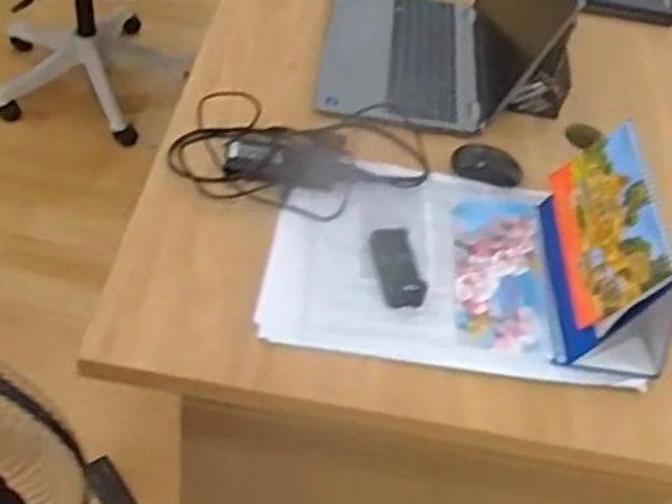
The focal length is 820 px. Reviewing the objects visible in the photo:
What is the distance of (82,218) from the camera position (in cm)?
195.1

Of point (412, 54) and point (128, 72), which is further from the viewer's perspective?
point (128, 72)

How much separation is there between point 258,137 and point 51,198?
1092 mm

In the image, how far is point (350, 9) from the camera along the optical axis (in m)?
1.303

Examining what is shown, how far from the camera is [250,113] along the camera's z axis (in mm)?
1083

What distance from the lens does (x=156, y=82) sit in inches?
84.98

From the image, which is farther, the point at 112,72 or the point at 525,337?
the point at 112,72

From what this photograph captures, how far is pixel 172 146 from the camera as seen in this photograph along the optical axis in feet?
3.461

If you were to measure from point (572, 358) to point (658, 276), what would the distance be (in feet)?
0.443

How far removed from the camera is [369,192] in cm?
103.8

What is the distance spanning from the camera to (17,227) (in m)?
1.905

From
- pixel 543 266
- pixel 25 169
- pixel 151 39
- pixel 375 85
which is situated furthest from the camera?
pixel 151 39

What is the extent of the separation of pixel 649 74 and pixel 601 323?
0.722m

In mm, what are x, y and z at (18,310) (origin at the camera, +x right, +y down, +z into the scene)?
(-710, 132, 1813)

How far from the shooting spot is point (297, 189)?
1021mm

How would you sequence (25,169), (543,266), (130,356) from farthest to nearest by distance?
(25,169)
(543,266)
(130,356)

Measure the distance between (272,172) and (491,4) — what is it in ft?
1.722

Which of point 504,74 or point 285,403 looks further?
point 504,74

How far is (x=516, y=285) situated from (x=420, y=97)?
13.08 inches

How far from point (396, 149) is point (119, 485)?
0.855 metres

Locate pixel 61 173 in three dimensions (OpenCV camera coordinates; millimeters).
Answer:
(-689, -196, 2035)

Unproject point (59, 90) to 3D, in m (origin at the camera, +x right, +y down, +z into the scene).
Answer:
(-0.729, -0.426, 2.130)

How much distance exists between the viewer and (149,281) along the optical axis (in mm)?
914
